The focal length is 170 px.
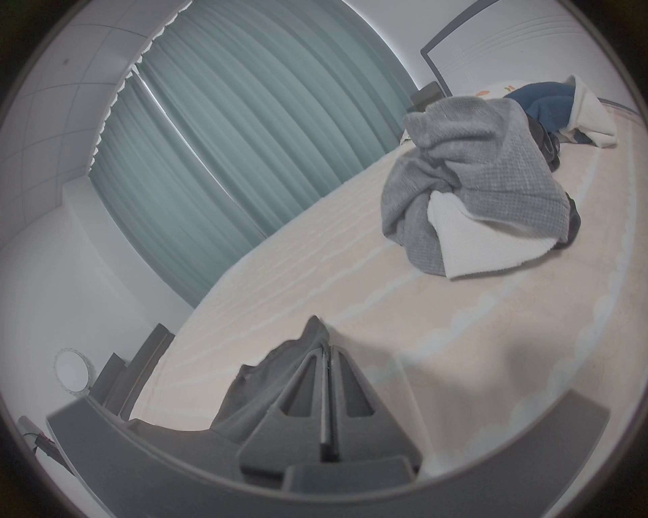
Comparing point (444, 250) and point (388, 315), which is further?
point (388, 315)

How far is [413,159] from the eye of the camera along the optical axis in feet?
0.616

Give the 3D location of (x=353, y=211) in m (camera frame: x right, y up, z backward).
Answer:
(0.081, 0.127, -0.458)

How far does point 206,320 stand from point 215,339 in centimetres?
26.3

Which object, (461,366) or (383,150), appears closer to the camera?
(461,366)

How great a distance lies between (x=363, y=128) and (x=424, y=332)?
133.7 centimetres

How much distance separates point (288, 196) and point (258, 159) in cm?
36.3

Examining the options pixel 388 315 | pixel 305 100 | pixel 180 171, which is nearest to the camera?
pixel 388 315

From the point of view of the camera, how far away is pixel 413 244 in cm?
17.4

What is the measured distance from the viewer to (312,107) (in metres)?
0.966

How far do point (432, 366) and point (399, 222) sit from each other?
0.169 meters

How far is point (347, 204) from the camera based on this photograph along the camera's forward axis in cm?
54.7

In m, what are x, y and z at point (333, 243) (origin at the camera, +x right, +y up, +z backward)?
(0.021, 0.032, -0.371)

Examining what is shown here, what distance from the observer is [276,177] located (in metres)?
1.214

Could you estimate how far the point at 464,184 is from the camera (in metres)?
0.107

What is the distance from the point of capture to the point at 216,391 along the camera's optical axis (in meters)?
0.211

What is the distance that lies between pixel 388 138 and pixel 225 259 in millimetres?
1773

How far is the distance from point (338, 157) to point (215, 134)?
0.974 metres

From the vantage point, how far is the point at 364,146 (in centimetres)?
108.7

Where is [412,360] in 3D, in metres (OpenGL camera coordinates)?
(0.066, -0.075, -0.111)

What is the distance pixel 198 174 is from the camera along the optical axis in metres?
1.194

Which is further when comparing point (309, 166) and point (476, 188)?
point (309, 166)

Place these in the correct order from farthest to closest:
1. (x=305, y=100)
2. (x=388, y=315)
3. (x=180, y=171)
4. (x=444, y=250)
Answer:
(x=180, y=171) → (x=305, y=100) → (x=388, y=315) → (x=444, y=250)
